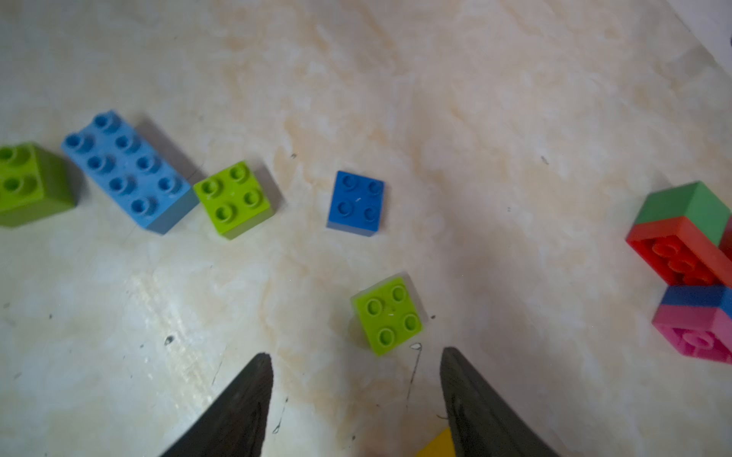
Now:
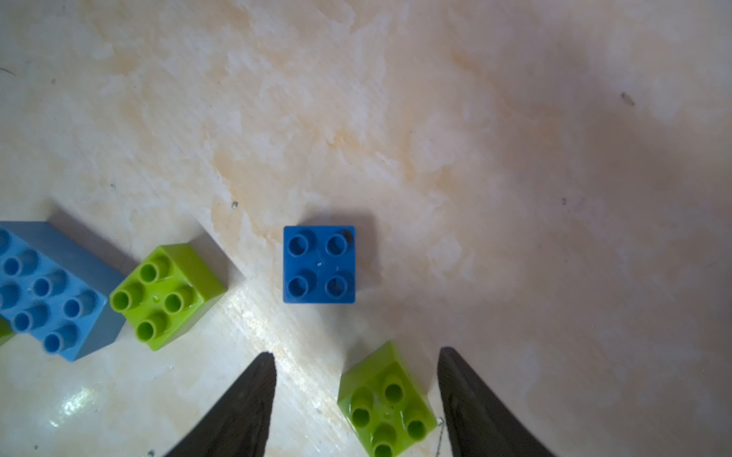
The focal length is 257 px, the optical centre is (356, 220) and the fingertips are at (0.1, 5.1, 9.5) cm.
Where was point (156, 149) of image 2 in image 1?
[243, 104]
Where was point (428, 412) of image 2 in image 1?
[419, 320]
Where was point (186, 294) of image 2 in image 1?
[259, 196]
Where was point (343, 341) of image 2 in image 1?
[356, 270]
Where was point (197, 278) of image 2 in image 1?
[263, 192]
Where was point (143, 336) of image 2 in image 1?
[218, 217]
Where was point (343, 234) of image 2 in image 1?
[378, 182]
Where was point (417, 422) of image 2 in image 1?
[411, 317]
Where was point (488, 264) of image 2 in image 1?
[461, 238]
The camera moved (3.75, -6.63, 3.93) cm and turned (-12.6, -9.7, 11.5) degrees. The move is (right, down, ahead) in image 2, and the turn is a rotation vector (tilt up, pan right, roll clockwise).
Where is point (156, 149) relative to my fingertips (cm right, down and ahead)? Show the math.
In image 1: (243, 104)
Lens distortion: small
Corrected for the turn = (243, 104) rotated by (12.6, 9.7, -11.5) degrees = (254, 62)
Shift in x = 254 - 156 = 98 px
Pixels from centre = 254 - 356 = -102 px
Depth = (focal length * move right - pixels from centre * move ahead) / shift = (257 * 3.75 - (-102) * 3.93) / 98 = (963.75 - (-400.86)) / 98 = 1364.61 / 98 = 13.9 cm
Right of the camera ≈ -10.8 cm
Down from the camera ≈ -3.6 cm
From the fingertips = (right, down, depth) - fingertips = (-10.8, -3.6, 13.9) - (0.1, 5.1, 9.5) = (-10.9, -8.7, 4.4) cm
Between the fingers? no
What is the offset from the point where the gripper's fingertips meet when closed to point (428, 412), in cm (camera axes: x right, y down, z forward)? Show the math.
In image 1: (419, 320)
Lens distortion: small
Corrected for the turn = (419, 320) rotated by (12.6, 9.7, -11.5) degrees = (476, 245)
Shift in y = 245 - 412 = -167 px
Pixels from centre = 245 - 220 = 25 px
Depth = (focal length * move down - pixels from centre * move ahead) / shift = (257 * (-6.63) - 25 * 3.93) / (-167) = (-1703.91 - 98.25) / (-167) = -1802.16 / (-167) = 10.8 cm
Right of the camera ≈ 3.0 cm
Down from the camera ≈ 7.6 cm
From the fingertips = (right, down, depth) - fingertips = (3.0, 7.6, 10.8) - (0.1, 5.1, 9.5) = (2.9, 2.5, 1.3) cm
Between the fingers? no
